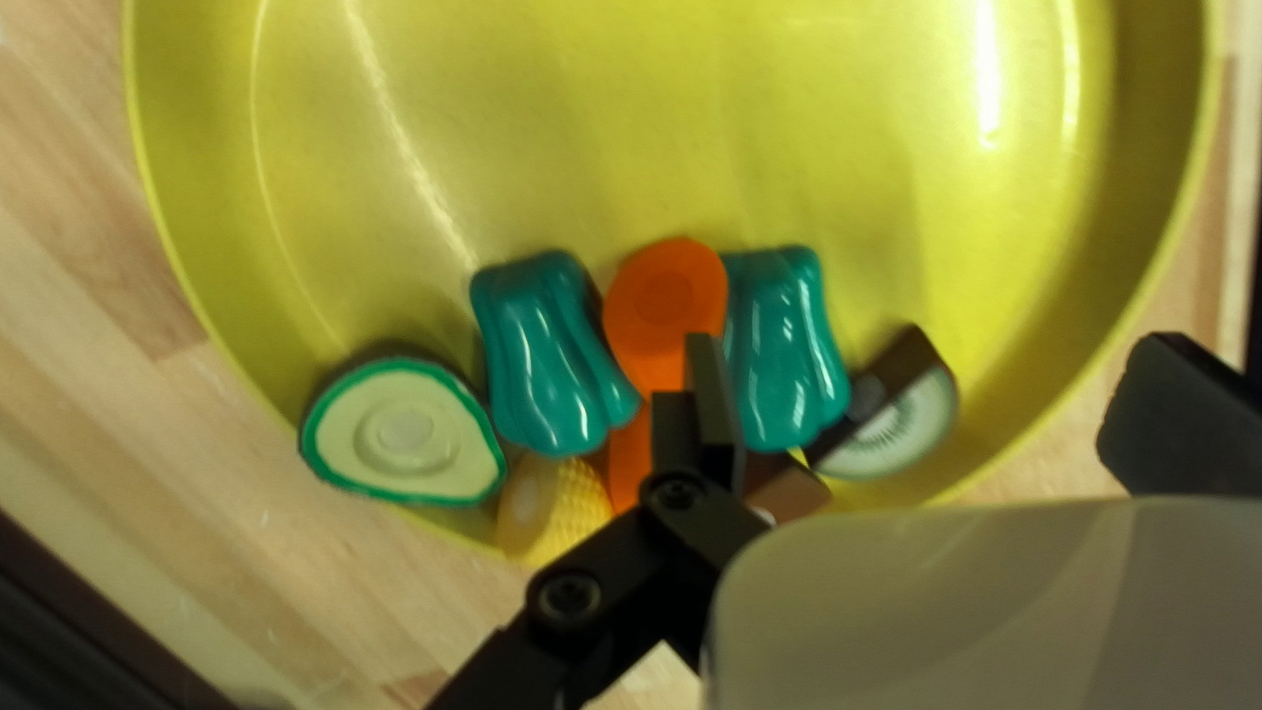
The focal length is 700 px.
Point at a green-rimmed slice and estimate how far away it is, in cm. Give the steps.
Position in the image: (396, 437)
Opposite edges: (302, 422), (494, 435)
Size in the image = √((494 - 302)² + (435 - 422)²) = 192 px
True size ≈ 5.4 cm
Distance from the camera = focal length × true size / size in the image = 700 × 5.4 / 192 = 19.7 cm
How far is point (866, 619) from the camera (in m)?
0.067
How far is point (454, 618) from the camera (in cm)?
29.5
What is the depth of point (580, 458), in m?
0.222
